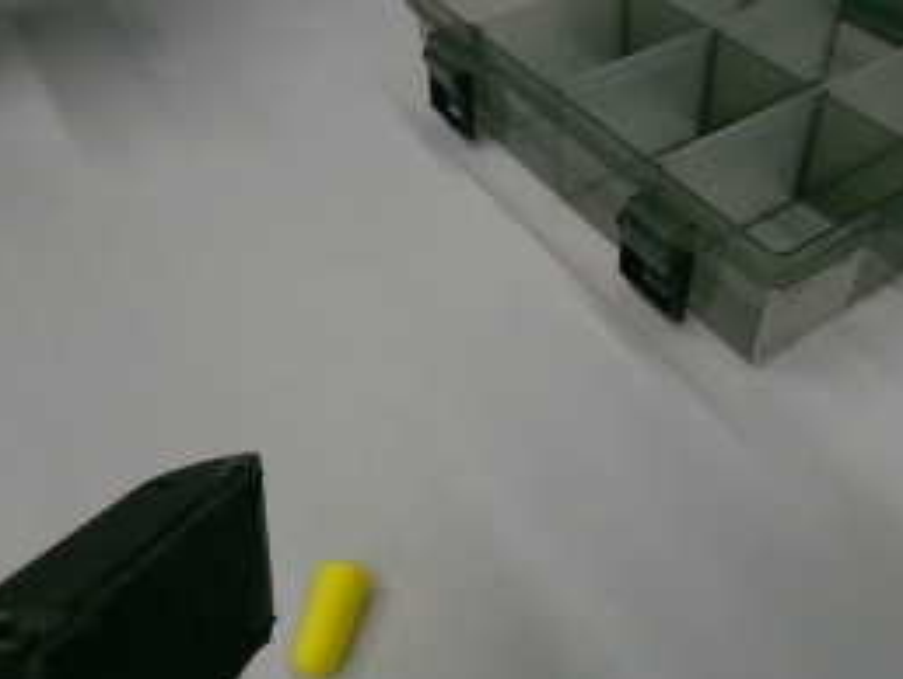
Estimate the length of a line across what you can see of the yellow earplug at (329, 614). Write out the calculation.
Physical size ≈ 2.5 cm
Edge pixels: (308, 678), (346, 565)
Size in the image = √((346 − 308)² + (678 − 565)²) = 119 px
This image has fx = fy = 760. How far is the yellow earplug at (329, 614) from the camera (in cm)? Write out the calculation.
Distance = focal length × physical size ÷ size in the image = 760 × 2.5 ÷ 119 = 16.0 cm
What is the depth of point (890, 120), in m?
0.256
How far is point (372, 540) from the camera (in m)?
0.189
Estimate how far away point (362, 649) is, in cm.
17.3
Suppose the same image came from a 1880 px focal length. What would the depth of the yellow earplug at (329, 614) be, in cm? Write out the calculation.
Distance = focal length × physical size ÷ size in the image = 1880 × 2.5 ÷ 119 = 39.5 cm
